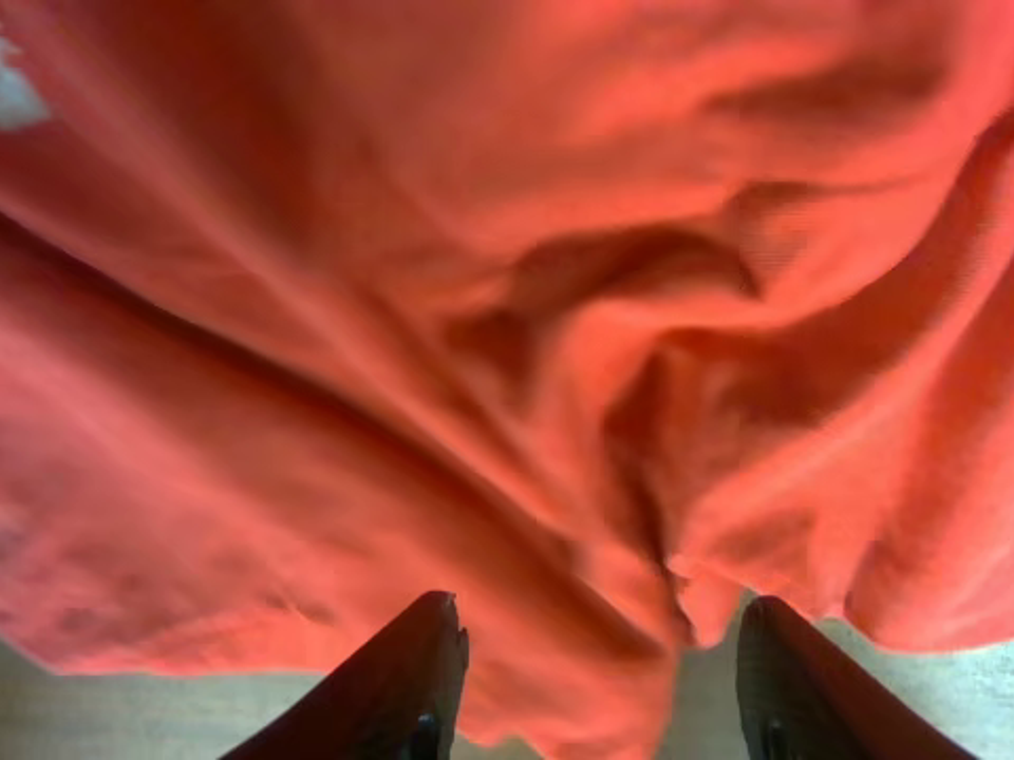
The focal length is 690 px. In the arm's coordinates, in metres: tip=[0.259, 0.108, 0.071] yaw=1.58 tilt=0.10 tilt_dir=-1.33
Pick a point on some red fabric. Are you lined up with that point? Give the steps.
Red fabric: pixel (588, 313)
Going straight down, the gripper lands at: (633, 378)
Error right in the picture ≈ -0.011 m
Error up in the picture ≈ 0.018 m
Picture right, in the arm's axes = (cos(yaw), sin(yaw)) = (cos(1.58), sin(1.58)) = (-0.009, 1.000)
Picture up, in the arm's axes = (-sin(yaw), cos(yaw)) = (-1.000, -0.009)
Move = error right × picture right + error up × picture up = -0.011 × (-0.009, 1.000) + 0.018 × (-1.000, -0.009) = (-0.018, -0.011) m
Goal = tip + move = (0.259, 0.108) + (-0.018, -0.011) = (0.241, 0.097) m
Length of the move = √((-0.018)² + (-0.011)²) = 0.021 m
Lined up (within 0.02 m)? 0.021 ≥ 0.02, so no
